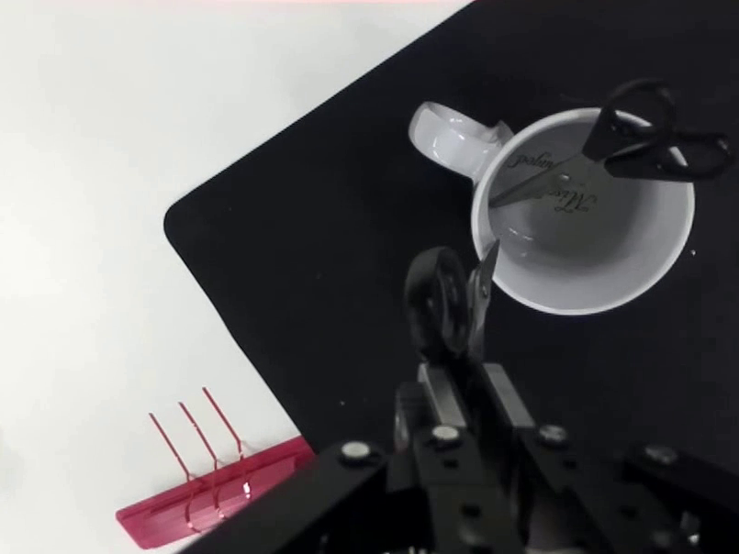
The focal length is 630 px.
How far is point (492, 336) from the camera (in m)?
0.397
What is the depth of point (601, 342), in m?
0.386
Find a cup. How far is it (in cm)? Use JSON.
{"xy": [606, 267], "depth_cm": 30.8}
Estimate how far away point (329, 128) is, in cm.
36.5
